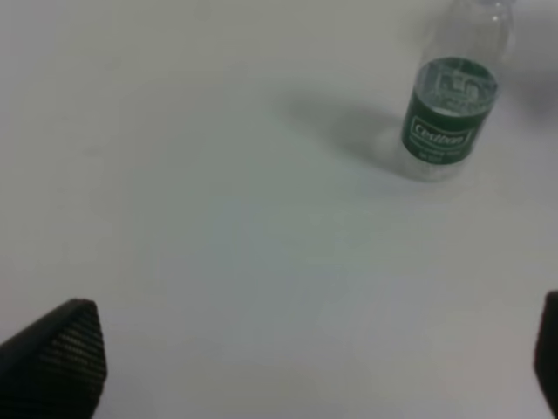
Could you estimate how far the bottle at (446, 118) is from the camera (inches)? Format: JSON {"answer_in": 14.5}
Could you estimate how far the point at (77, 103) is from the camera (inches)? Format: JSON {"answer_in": 18.6}
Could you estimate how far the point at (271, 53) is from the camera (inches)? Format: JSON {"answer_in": 20.5}
